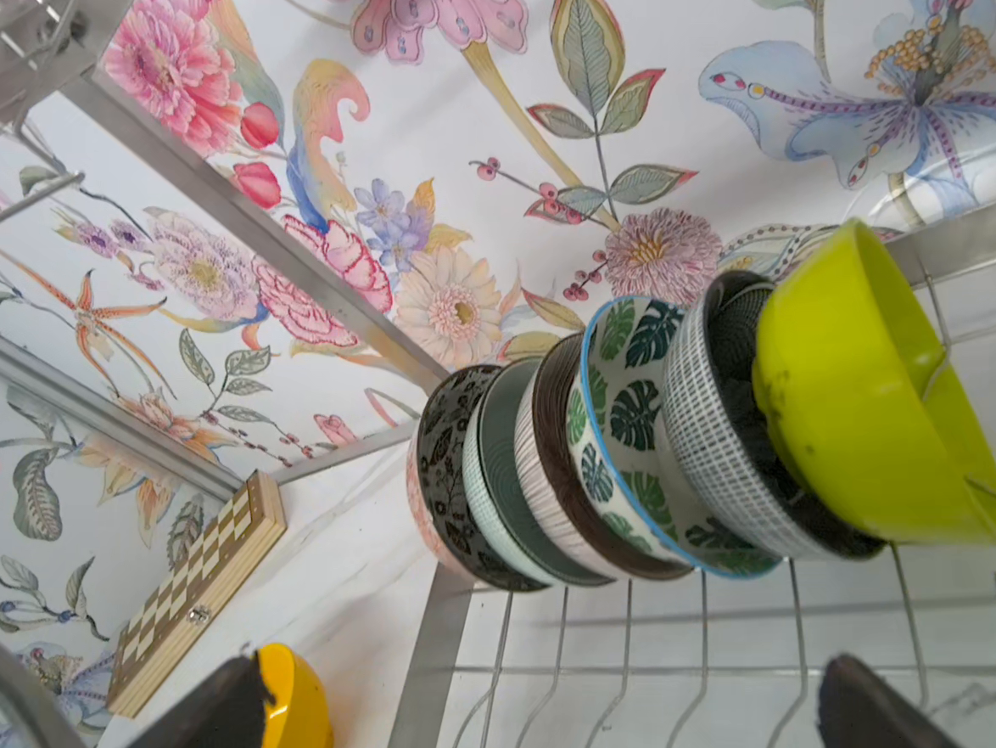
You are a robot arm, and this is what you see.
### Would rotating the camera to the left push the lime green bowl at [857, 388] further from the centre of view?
yes

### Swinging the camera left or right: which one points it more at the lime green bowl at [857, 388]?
right

